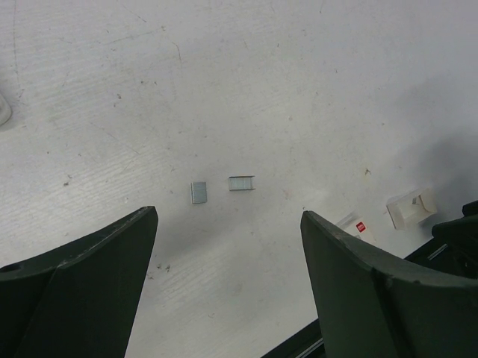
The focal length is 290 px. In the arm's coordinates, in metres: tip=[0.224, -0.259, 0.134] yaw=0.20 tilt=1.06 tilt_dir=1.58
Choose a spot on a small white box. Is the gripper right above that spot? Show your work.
Small white box: at (411, 209)
Where the gripper would land: (191, 218)
Gap right in the picture ≈ 0.248 m
Gap up in the picture ≈ 0.014 m
Picture right, in the arm's axes = (cos(yaw), sin(yaw)) = (cos(0.20), sin(0.20)) = (0.980, 0.199)
Picture up, in the arm's axes = (-sin(yaw), cos(yaw)) = (-0.199, 0.980)
Move = gap right × picture right + gap up × picture up = 0.248 × (0.980, 0.199) + 0.014 × (-0.199, 0.980) = (0.240, 0.063) m
New position = tip + move = (0.224, -0.259) + (0.240, 0.063) = (0.464, -0.196) m
Distance to move = √(0.240² + 0.063²) = 0.248 m
Lined up (within 0.02 m)? 0.248 ≥ 0.02, so no
